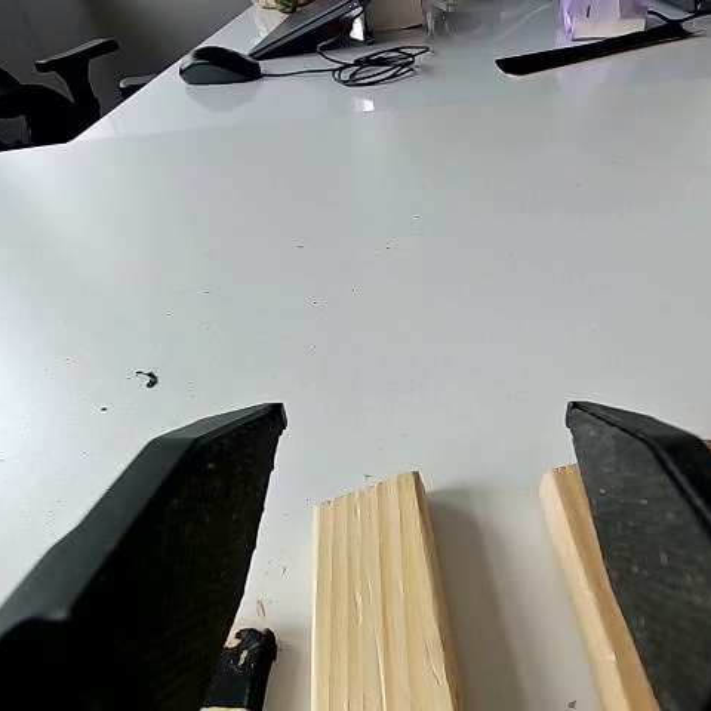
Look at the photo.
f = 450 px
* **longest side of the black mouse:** 0.121 m.
